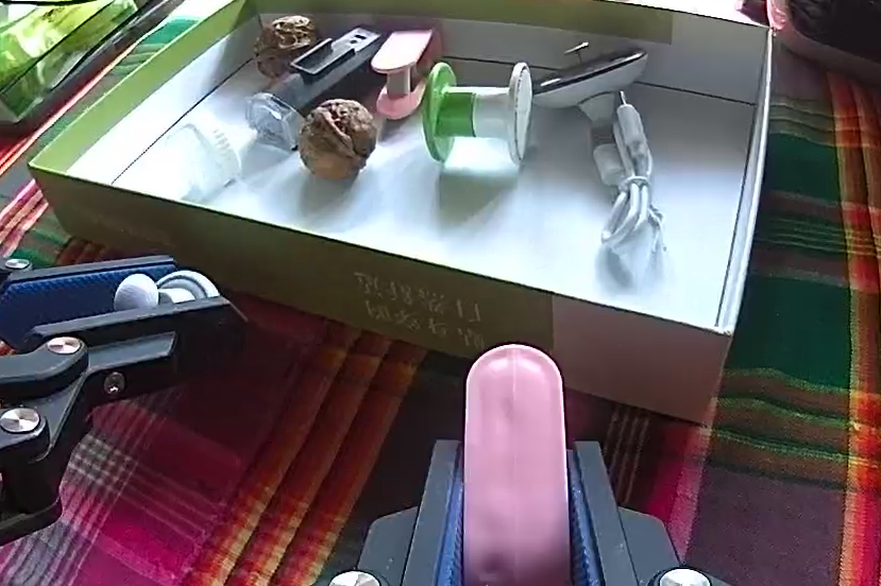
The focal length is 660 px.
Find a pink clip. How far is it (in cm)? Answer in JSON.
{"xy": [515, 407], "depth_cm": 11.4}
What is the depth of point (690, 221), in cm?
19.4
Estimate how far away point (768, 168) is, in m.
0.213
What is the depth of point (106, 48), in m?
0.317
